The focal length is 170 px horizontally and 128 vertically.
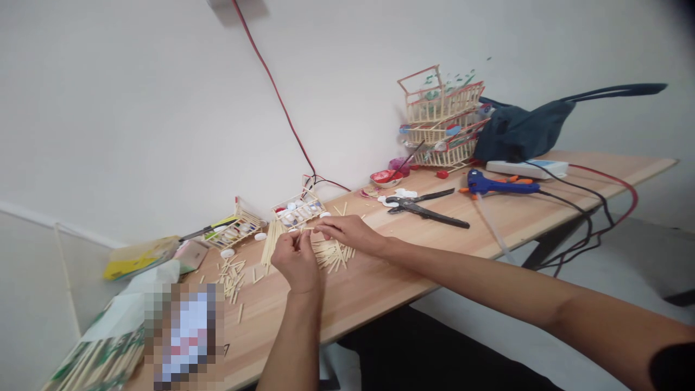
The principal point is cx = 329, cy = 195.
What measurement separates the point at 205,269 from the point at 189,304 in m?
0.12

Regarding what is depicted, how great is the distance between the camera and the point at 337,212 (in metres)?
0.51

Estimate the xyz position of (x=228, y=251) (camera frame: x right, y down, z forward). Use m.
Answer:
(-0.271, 0.200, 0.462)

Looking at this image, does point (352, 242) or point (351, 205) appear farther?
point (351, 205)

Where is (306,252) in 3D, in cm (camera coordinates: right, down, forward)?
(-4.0, 12.8, 29.3)

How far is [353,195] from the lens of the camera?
1.876ft

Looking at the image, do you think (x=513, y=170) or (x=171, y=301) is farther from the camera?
(x=513, y=170)

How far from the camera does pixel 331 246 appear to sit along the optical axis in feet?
1.28

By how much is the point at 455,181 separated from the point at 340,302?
0.49 metres

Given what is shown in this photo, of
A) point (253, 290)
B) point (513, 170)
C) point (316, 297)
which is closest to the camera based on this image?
point (316, 297)

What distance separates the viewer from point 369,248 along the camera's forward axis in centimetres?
28.1

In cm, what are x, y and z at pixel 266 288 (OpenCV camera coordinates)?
(-12.7, 25.0, 34.8)

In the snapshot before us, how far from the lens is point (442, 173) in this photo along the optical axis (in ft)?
1.62

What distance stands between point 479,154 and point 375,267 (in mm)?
469

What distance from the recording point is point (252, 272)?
1.312ft

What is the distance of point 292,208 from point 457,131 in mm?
479

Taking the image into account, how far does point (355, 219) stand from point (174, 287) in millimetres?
417

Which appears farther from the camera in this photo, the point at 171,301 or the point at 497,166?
the point at 497,166

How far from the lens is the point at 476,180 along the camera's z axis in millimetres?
397

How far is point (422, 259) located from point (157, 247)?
2.005 feet

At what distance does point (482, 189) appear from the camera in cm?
37.9

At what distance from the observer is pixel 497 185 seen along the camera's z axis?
37.3cm

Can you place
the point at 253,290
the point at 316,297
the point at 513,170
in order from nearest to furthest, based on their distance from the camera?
the point at 316,297 → the point at 253,290 → the point at 513,170
